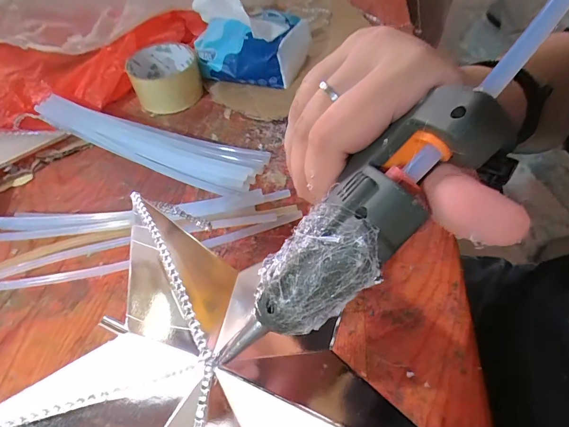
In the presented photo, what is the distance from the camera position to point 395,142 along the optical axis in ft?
0.436

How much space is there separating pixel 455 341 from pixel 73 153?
0.413 meters

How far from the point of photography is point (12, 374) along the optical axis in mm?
256

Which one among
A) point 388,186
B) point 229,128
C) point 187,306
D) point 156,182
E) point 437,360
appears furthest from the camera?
point 229,128

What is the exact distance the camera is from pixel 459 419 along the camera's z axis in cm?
22.5

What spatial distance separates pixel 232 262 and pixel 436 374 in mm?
173

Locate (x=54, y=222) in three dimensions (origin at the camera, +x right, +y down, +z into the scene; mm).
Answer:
(-216, 8, 334)

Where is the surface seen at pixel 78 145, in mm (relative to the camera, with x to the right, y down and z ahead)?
(-228, -76, 393)

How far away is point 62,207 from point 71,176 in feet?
0.137

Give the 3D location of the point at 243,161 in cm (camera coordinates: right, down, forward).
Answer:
(-4.1, -5.1, 34.9)

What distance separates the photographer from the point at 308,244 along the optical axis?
127mm

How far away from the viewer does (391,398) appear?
0.769ft

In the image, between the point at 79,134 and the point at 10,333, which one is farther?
the point at 79,134

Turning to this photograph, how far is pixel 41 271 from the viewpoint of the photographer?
0.306 meters

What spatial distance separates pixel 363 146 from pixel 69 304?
0.273 meters

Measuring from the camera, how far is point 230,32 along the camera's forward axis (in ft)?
1.322

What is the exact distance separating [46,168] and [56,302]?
169 mm

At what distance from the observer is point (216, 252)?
309 millimetres

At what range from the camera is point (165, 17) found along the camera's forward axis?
18.64 inches

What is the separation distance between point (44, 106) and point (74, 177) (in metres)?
0.099

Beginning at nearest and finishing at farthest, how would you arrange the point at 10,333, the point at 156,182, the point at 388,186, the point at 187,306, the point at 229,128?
the point at 388,186 → the point at 187,306 → the point at 10,333 → the point at 156,182 → the point at 229,128

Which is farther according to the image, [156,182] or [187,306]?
[156,182]
